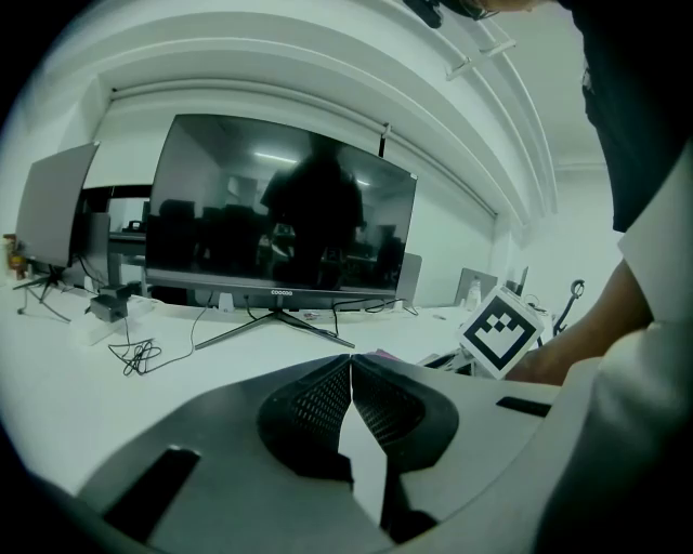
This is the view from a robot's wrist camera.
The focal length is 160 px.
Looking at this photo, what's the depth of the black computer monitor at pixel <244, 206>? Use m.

roughly 0.264 m

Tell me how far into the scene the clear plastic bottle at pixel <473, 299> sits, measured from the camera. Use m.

roughly 0.845 m

